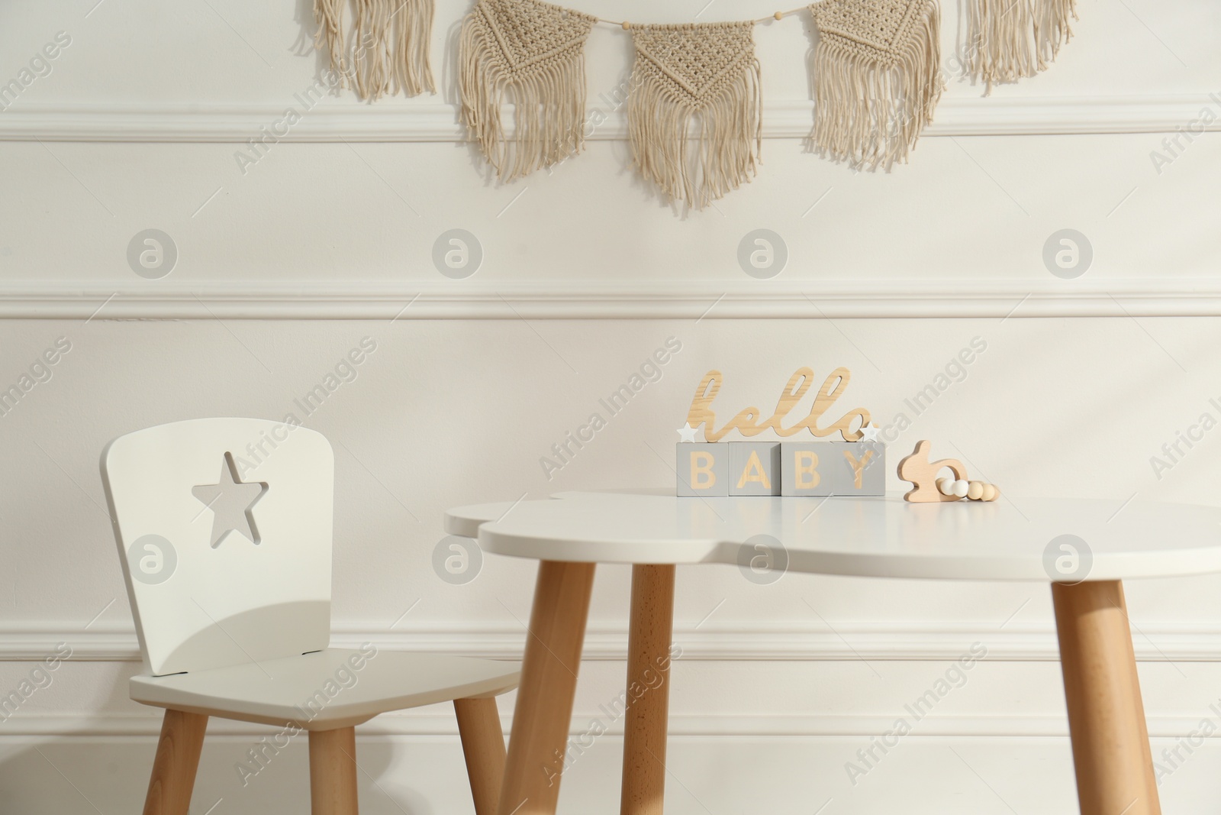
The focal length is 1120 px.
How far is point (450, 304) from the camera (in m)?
1.503
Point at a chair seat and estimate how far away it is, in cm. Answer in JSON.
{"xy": [326, 688], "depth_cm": 102.0}
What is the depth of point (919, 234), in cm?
149.8
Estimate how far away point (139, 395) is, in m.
1.500
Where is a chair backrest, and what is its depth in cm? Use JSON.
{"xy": [223, 539], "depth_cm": 112.5}
